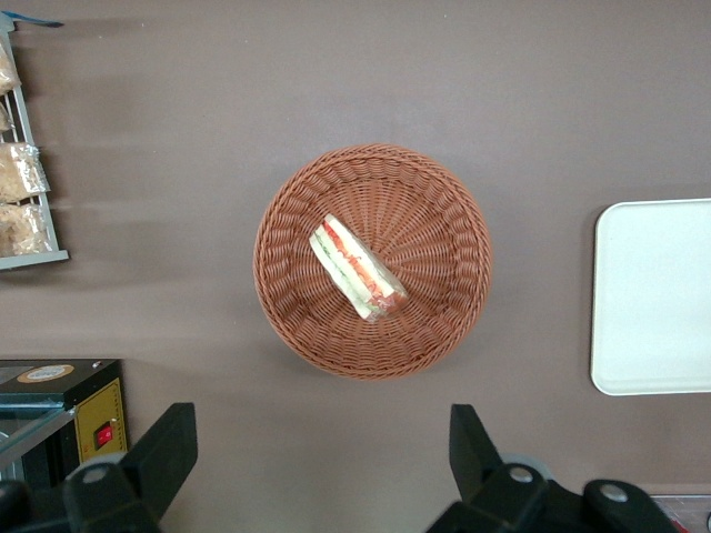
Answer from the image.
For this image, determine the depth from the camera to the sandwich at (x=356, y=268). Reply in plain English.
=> Roughly 486 mm.
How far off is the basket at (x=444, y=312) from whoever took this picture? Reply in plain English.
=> Depth: 565 mm.
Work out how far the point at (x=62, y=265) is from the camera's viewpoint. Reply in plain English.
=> The depth is 597 mm.
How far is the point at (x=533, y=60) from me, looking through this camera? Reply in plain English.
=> That's 542 mm.
